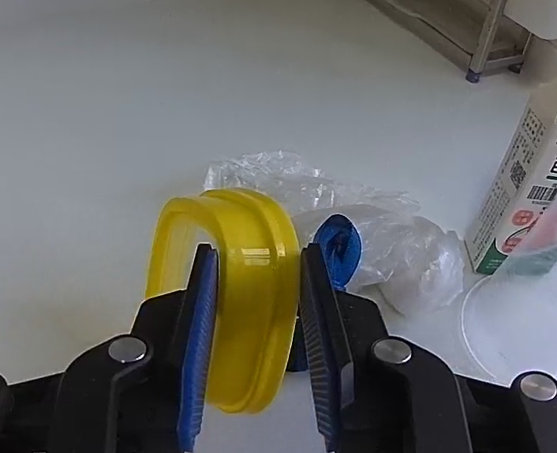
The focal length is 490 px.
Query: Tell which is farther away: pixel (135, 54) or pixel (228, 147). Reply in plain English.
Result: Pixel (135, 54), it's more distant.
Query: Can you tell how far pixel (418, 145) is from the camera? Reply in plain English.
Result: The camera is 12.5 inches from pixel (418, 145).
Query: what is distance of pixel (394, 237) to the camera
Reply in plain English.
Result: 8.2 inches, roughly.
Query: Let me check the distance from pixel (4, 255) to pixel (418, 145). Reply in plain English.
Result: Roughly 10.4 inches in a straight line.
Query: Which is farther from the spot the photo was taken from, pixel (4, 255) or pixel (16, 363)? Reply in plain English.
Result: I'd go with pixel (4, 255).
Query: how far between pixel (394, 237) and pixel (368, 271)
Reply in plain English.
Result: That's roughly 0.8 inches.
